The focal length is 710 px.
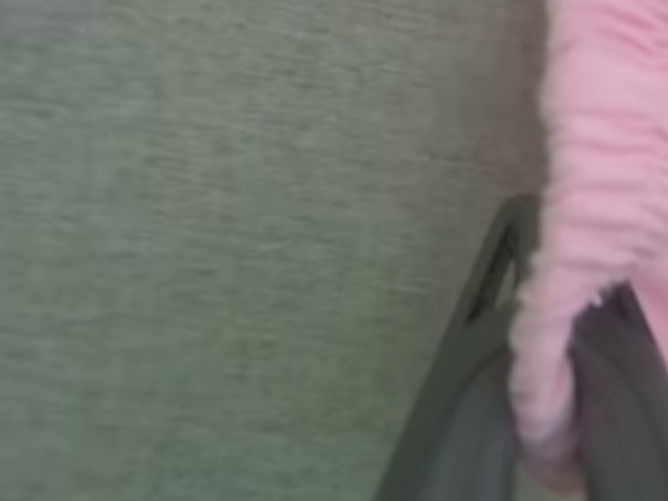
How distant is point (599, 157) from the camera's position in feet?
0.253

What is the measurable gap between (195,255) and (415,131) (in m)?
0.044

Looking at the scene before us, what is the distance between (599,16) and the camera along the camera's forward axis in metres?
0.079

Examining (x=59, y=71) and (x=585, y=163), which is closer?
(x=585, y=163)

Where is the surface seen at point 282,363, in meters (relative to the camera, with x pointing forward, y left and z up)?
(0.128, 0.008, -0.019)

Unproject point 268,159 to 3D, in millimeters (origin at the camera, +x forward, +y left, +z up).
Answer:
(133, 11, 17)

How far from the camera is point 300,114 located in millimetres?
134

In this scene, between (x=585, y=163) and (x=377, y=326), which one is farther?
(x=377, y=326)

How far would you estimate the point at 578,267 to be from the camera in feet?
0.253

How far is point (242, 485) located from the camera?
126 millimetres

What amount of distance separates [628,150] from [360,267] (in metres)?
0.062

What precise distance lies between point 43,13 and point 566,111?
10.2cm

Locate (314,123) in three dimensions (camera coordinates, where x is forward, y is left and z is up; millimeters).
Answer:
(134, 3, 24)

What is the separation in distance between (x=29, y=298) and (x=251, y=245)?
0.115 ft

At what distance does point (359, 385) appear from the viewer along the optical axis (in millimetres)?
127

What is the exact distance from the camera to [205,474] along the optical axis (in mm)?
126

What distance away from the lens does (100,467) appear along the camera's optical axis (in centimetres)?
12.7

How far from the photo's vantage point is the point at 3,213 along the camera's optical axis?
0.434 feet

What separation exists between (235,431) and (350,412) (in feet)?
0.061
